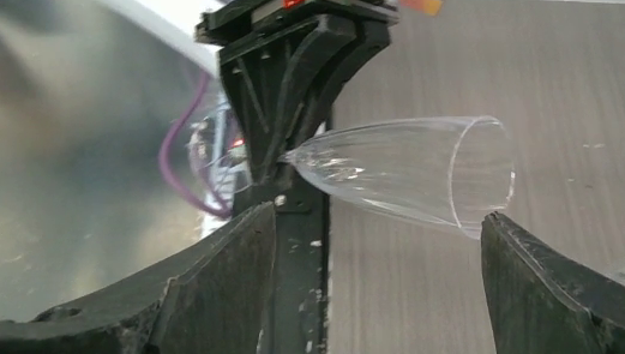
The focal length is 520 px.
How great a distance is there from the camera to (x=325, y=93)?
1.008 ft

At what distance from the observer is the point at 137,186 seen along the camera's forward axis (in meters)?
0.611

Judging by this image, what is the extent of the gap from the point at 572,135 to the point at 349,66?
1.453 feet

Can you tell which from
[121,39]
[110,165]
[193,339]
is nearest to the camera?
[193,339]

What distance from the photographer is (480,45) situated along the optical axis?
0.682m

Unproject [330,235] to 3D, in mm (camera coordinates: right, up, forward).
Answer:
(22, -64, 577)

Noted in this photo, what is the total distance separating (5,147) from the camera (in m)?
0.641

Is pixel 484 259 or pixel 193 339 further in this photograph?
pixel 484 259

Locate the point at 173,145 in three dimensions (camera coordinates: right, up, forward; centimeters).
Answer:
(-16.0, 3.7, 63.4)

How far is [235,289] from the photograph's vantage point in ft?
0.381

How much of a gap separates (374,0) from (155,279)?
0.221 meters

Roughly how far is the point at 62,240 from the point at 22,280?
0.169ft

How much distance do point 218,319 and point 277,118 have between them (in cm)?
20.9

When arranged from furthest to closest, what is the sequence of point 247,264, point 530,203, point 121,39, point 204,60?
point 121,39, point 530,203, point 204,60, point 247,264

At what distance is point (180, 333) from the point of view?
86 mm

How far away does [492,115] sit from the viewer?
635mm

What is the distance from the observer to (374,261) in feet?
1.843

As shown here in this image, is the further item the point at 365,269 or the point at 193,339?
the point at 365,269

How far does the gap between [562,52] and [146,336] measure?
2.387ft

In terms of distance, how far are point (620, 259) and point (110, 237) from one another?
1.834 feet

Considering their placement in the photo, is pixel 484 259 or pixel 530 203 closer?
pixel 484 259

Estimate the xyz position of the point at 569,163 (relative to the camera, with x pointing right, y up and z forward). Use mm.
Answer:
(314, 16, 599)

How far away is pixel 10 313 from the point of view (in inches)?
21.92
